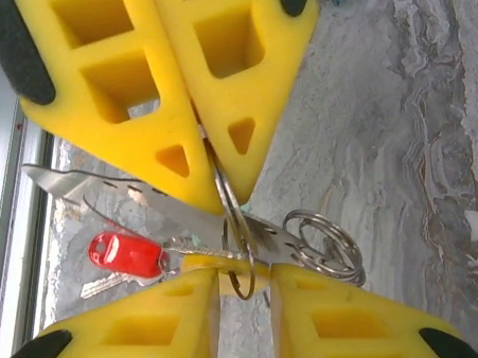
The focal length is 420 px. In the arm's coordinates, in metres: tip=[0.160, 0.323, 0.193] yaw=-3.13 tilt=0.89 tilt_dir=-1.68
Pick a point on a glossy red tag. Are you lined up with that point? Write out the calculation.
Glossy red tag: pixel (124, 252)
Going straight down, the gripper lands at: (206, 312)
Gap right in the image ≈ -0.050 m
Gap up in the image ≈ 0.034 m
Image right, in the arm's axes = (cos(yaw), sin(yaw)) = (cos(-3.13), sin(-3.13)) = (-1.000, -0.012)
Image up, in the arm's axes = (-sin(yaw), cos(yaw)) = (0.012, -1.000)
Move = gap right * image right + gap up * image up = -0.050 * (-1.000, -0.012) + 0.034 * (0.012, -1.000) = (0.050, -0.033) m
Target = tip + move = (0.160, 0.323) + (0.050, -0.033) = (0.210, 0.290) m
Distance to move = sqrt(0.050^2 + (-0.033)^2) = 0.060 m
Lined up (within 0.02 m)? 0.060 >= 0.02, so no
